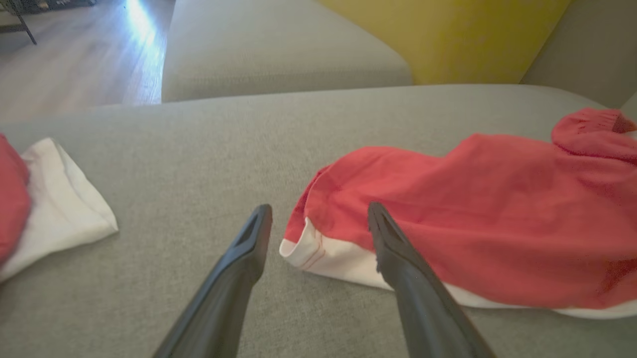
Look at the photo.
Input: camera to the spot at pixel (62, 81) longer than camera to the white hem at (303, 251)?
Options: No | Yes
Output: Yes
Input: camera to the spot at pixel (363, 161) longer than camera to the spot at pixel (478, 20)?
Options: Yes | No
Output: No
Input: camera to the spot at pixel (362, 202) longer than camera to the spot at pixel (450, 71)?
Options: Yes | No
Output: No
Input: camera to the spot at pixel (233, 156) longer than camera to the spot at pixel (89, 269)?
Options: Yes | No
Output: Yes
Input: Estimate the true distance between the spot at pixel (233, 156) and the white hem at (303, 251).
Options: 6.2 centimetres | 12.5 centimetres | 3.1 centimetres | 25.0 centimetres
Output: 12.5 centimetres
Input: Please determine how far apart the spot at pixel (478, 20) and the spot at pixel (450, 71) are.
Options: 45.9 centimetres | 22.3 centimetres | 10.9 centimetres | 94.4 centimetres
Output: 10.9 centimetres
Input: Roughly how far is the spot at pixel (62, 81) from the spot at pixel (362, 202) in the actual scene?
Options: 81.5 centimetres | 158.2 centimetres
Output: 158.2 centimetres
